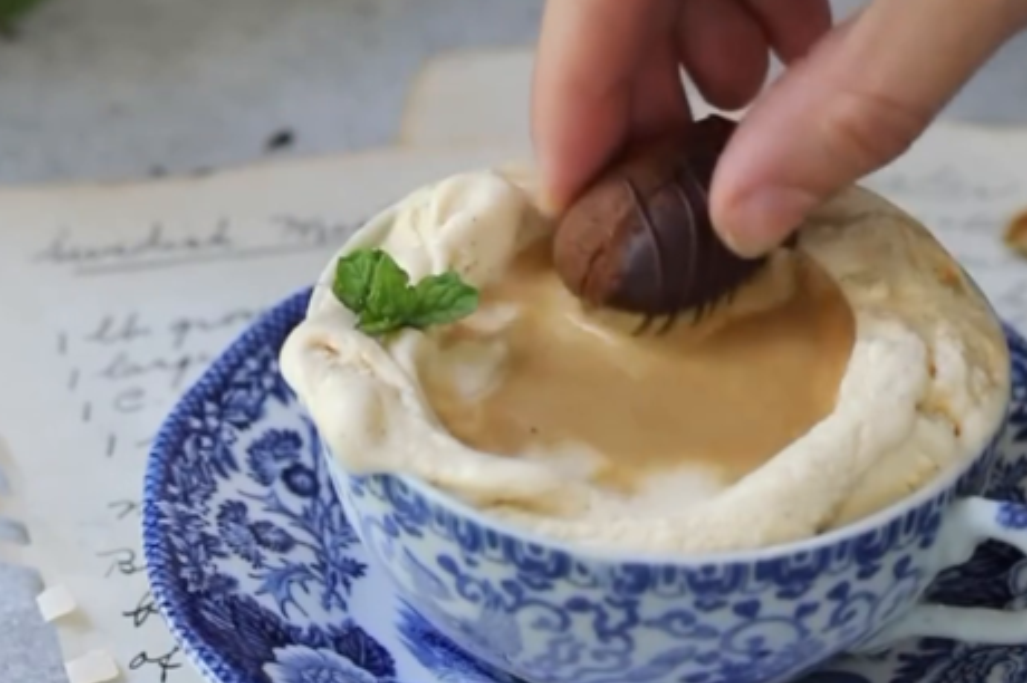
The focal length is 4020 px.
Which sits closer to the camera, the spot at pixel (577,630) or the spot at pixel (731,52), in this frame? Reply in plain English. Looking at the spot at pixel (577,630) and the spot at pixel (731,52), the camera sits closer to the spot at pixel (577,630).
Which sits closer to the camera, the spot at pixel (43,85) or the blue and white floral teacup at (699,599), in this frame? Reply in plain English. Looking at the spot at pixel (43,85) and the blue and white floral teacup at (699,599), the camera sits closer to the blue and white floral teacup at (699,599).
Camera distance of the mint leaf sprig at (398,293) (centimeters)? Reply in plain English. The depth at the mint leaf sprig at (398,293) is 57.9 cm.
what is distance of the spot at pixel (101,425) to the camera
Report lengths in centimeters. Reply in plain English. The spot at pixel (101,425) appears at a camera distance of 66.3 cm.
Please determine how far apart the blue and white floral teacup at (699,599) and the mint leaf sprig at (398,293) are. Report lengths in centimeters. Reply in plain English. Between the blue and white floral teacup at (699,599) and the mint leaf sprig at (398,293), the distance is 6.5 cm.
